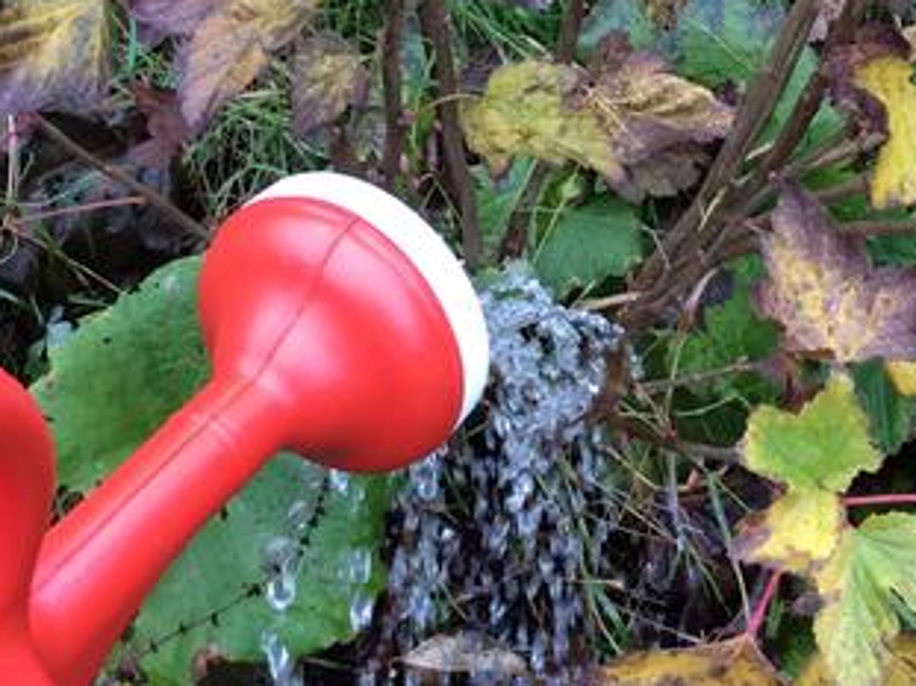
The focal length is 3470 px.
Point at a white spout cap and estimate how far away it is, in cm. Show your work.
Position in the image: (416, 254)
Opposite edges: (331, 169), (487, 369)
Size in pixels = √((487 - 331)² + (369 - 169)²) = 254 px
Actual size ≈ 8.4 cm
Depth = focal length × actual size / size in pixels = 3470 × 8.4 / 254 = 114.8 cm
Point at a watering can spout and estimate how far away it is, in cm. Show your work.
Position in the image: (278, 381)
Opposite edges: (36, 646), (431, 228)
Size in pixels = √((431 - 36)² + (646 - 228)²) = 575 px
Actual size ≈ 18.7 cm
Depth = focal length × actual size / size in pixels = 3470 × 18.7 / 575 = 112.9 cm
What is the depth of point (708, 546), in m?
1.40
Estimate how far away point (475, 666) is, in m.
1.35
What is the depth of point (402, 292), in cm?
112.5
